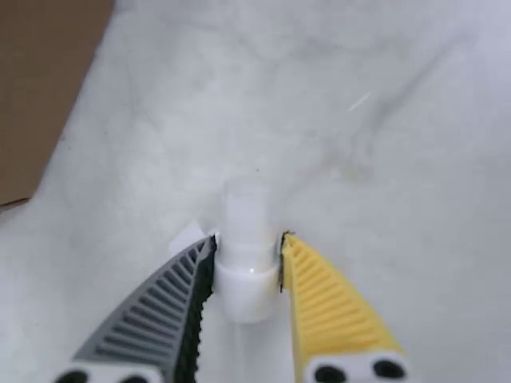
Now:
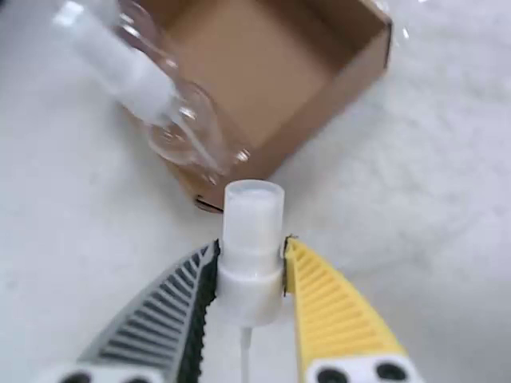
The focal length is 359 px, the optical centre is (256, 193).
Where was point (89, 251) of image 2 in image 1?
out of view
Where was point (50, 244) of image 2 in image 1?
out of view
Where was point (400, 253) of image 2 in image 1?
[338, 192]
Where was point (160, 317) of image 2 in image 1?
on the gripper
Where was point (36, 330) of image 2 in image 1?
out of view
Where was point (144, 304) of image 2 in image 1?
on the gripper
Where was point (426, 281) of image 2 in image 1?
[383, 220]
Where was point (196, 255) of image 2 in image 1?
on the gripper
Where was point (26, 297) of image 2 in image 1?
out of view
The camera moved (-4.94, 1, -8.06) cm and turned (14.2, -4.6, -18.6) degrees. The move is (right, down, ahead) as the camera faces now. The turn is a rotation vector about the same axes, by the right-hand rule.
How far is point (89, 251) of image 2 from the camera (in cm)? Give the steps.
Same point in image 1: out of view, so can't triangulate
Depth by eye ~ 32.3 cm
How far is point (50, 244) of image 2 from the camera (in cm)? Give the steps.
Same point in image 1: out of view, so can't triangulate
Depth by eye ~ 33.7 cm
